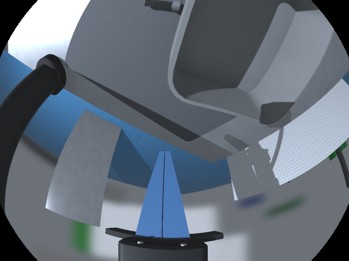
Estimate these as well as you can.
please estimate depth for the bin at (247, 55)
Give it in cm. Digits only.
12.6

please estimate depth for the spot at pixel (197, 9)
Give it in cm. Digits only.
8.5

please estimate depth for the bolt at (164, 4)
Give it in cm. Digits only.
7.6

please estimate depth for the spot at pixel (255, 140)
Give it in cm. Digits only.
30.7

